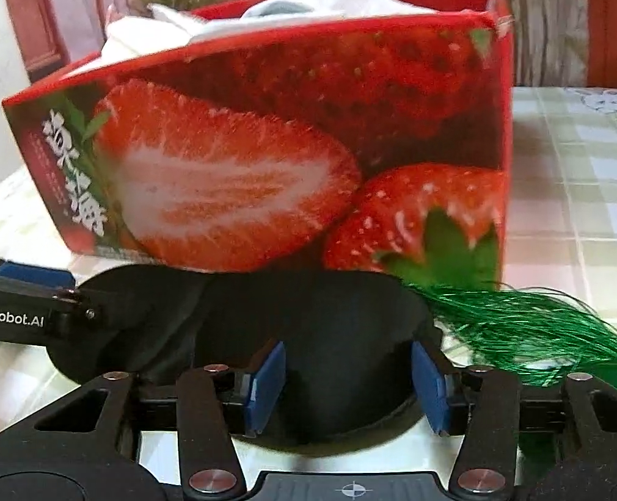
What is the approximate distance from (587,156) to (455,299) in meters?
0.193

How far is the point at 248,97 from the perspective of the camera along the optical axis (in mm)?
186

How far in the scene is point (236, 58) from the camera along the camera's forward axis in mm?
177

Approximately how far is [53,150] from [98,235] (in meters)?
0.069

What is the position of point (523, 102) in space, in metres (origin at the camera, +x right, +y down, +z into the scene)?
(0.210, -0.146, 0.396)

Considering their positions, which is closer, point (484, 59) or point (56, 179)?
point (484, 59)

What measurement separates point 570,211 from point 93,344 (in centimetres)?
27.3

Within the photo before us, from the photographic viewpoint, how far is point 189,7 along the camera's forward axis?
25.78 inches

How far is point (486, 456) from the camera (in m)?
0.061

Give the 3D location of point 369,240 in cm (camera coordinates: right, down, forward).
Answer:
(2.8, -0.5, 21.1)

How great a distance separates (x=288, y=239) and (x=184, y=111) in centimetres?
8.2

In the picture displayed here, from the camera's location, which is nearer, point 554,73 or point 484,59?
point 484,59

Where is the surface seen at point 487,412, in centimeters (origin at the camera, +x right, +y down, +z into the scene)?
(3.2, 3.0, 7.4)

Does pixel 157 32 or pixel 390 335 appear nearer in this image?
pixel 390 335

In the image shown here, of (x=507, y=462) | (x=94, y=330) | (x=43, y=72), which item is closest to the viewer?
(x=507, y=462)

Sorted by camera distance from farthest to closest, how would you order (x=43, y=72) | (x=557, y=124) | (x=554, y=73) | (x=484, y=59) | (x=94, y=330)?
(x=43, y=72) → (x=554, y=73) → (x=557, y=124) → (x=94, y=330) → (x=484, y=59)

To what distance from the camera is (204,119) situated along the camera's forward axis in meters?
0.202

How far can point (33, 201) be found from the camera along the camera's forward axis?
1.453ft

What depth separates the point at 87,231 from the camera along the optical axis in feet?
0.993

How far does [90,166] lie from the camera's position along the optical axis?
0.256 meters

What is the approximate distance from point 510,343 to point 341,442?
0.240 ft

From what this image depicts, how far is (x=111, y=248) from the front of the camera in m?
0.303

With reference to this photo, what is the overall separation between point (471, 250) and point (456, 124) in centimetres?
6.1
